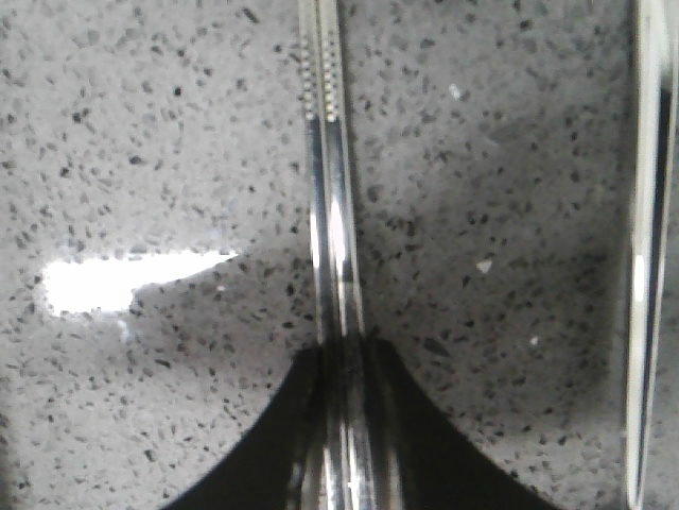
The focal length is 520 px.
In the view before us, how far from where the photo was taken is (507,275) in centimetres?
11.9

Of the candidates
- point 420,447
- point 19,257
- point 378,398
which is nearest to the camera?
point 420,447

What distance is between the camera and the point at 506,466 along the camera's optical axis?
0.130m

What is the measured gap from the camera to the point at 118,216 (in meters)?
0.115

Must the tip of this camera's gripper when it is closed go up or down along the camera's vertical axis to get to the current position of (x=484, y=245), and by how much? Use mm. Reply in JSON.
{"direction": "up", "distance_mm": 31}

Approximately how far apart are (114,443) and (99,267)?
0.146ft

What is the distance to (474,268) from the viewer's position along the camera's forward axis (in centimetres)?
11.9

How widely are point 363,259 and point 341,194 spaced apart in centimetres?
1.6

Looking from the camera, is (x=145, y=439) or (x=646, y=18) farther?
(x=145, y=439)

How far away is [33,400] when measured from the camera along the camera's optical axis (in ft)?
0.412

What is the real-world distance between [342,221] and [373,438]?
0.150ft

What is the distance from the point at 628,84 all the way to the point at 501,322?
5.7cm

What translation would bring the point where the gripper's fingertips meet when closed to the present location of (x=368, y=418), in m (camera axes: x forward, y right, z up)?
(0.001, 0.004, -0.007)

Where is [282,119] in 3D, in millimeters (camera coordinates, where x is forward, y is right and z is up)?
(111, -11, 26)

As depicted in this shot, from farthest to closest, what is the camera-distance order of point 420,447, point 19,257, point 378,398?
1. point 19,257
2. point 378,398
3. point 420,447

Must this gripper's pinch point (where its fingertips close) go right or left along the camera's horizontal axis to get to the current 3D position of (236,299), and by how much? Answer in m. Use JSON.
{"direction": "left", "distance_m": 0.026}

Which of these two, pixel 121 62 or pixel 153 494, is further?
pixel 153 494

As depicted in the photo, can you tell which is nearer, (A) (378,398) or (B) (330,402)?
(A) (378,398)

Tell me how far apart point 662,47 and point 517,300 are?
6.0cm

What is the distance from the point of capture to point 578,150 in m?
0.113

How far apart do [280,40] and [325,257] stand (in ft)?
0.153

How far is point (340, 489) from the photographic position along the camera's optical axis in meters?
0.127

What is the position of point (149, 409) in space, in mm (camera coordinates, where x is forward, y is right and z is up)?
(126, -45, -40)

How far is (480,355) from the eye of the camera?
123 millimetres

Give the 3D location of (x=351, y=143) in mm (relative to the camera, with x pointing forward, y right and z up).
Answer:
(112, 3, 21)

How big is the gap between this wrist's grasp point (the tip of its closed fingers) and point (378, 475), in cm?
1.9

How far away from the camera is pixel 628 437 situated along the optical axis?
0.128 meters
